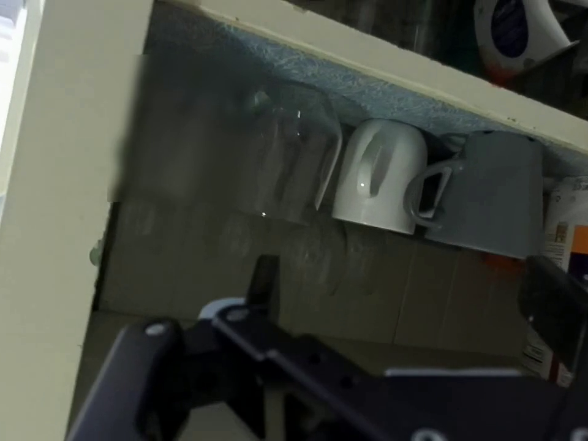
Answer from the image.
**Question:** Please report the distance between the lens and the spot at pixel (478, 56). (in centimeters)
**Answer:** 54.6

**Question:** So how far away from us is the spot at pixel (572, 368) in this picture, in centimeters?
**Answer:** 12.5

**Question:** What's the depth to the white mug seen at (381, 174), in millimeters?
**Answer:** 400

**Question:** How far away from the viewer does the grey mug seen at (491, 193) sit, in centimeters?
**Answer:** 36.8

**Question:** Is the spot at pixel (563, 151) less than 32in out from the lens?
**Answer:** Yep

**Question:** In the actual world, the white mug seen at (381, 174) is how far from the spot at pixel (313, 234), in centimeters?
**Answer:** 21.9

